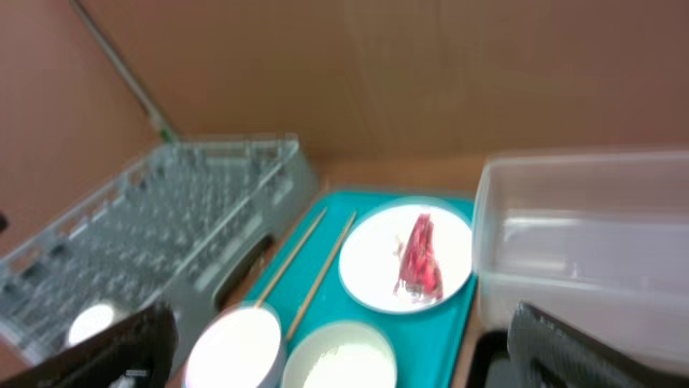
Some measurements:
- Along the approach axis, how far is the small round white bowl at (342, 357) ahead of the jaws (cm)? Just the number.
= 21.3
- Which way and how far, horizontally and vertically, to line the fingers up with the small round white bowl at (342, 357) (cm)? Just the number. Count right and down as positive.
= (0.0, 26.6)
